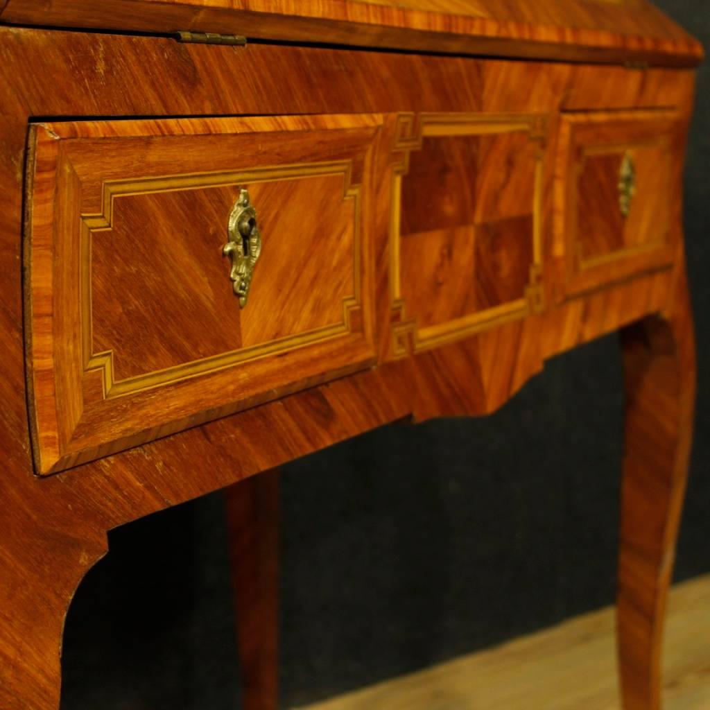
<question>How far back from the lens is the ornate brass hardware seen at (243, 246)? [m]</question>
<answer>Around 0.907 meters</answer>
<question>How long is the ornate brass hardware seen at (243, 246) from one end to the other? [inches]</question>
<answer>Around 2.4 inches</answer>
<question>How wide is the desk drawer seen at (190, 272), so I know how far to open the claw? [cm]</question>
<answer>Around 20.9 centimeters</answer>
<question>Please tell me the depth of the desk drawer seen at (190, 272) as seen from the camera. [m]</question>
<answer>Around 0.874 meters</answer>
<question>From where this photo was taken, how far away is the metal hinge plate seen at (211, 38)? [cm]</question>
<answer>Around 86.4 centimeters</answer>
